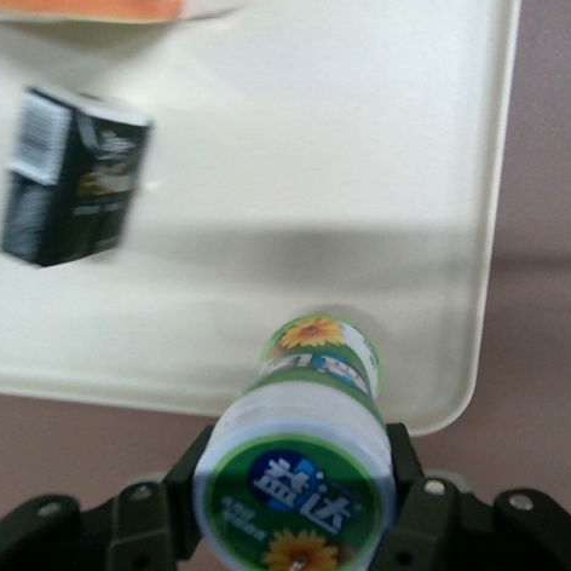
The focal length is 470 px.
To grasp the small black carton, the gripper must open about 5.9 centimeters.
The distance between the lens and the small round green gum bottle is 11.6 centimeters.
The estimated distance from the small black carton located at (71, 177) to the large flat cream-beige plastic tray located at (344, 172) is 12.0 centimeters.
